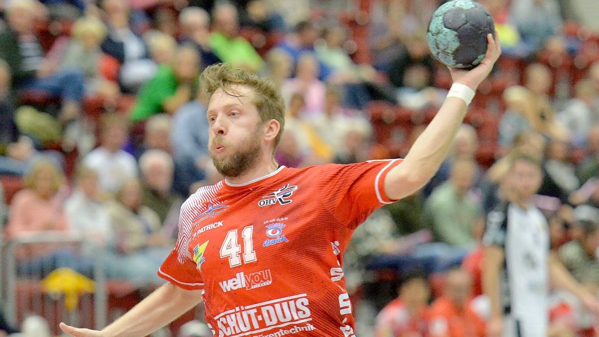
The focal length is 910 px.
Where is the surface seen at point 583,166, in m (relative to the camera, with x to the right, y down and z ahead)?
(3.94, -0.03, 12.57)

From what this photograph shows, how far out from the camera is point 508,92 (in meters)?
13.5

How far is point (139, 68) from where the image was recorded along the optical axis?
11663 millimetres

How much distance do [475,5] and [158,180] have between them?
247 inches

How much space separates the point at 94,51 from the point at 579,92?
8342 mm

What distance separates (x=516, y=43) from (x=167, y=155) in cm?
861

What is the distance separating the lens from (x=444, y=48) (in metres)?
3.69

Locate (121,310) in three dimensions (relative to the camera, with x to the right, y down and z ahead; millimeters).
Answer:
(-1689, 1345, 8593)

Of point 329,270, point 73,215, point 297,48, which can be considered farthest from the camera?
point 297,48

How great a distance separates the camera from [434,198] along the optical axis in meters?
11.1

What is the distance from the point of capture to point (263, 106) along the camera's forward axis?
4070 mm

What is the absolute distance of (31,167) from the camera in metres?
8.63

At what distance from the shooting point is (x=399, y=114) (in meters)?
13.6

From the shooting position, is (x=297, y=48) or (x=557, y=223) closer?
(x=557, y=223)

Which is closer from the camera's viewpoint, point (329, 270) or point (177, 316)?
point (329, 270)

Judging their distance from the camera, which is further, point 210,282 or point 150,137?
point 150,137

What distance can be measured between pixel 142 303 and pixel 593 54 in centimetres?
1432

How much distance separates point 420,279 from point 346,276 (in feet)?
2.60

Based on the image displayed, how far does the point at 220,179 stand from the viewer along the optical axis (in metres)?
9.23

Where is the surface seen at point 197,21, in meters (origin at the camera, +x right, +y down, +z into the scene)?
(-1.38, -1.99, 12.27)

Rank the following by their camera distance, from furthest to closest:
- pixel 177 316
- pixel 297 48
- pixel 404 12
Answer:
pixel 404 12 > pixel 297 48 > pixel 177 316

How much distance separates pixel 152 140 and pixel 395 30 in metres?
6.87

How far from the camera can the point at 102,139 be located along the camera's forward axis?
34.3 ft
